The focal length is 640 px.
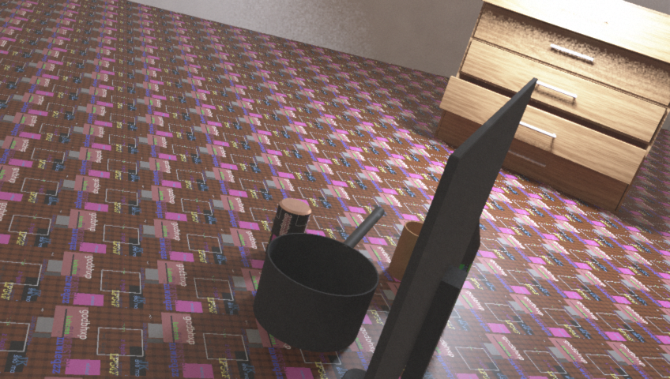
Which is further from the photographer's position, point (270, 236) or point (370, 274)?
point (270, 236)

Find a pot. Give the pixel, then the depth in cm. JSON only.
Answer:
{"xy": [319, 271], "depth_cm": 121.4}

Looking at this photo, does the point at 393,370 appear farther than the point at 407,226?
No

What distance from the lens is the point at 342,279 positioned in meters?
1.202

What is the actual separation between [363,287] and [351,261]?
53mm

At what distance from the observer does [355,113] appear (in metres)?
2.529

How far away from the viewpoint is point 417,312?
2.227 ft

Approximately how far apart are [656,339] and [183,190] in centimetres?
113.7

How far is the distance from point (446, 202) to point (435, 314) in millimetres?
347

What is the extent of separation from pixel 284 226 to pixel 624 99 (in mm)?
1497

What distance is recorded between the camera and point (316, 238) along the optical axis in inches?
46.78

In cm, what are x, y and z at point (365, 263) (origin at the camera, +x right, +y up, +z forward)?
(5.5, -13.4, 116.1)

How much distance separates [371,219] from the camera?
50.26 inches

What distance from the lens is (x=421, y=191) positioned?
192.0 centimetres

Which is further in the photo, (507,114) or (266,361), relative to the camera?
(266,361)

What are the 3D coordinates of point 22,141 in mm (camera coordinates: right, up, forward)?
(-709, 108, 1448)

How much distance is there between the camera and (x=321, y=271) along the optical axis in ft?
3.981

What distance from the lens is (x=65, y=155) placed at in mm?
1447
